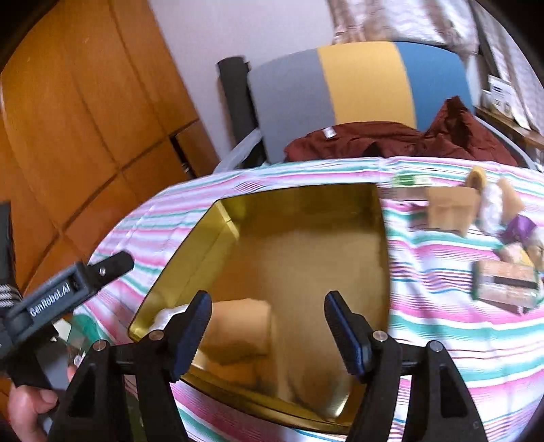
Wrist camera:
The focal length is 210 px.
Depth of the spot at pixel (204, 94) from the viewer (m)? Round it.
1.13 m.

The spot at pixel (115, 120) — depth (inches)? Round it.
27 in.

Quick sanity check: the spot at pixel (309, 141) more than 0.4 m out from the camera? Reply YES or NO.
YES.

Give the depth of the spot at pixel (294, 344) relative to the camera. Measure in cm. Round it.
19 cm.

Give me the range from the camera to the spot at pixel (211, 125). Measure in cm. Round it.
130 cm.

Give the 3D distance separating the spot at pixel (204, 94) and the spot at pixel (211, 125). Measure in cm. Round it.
24 cm.

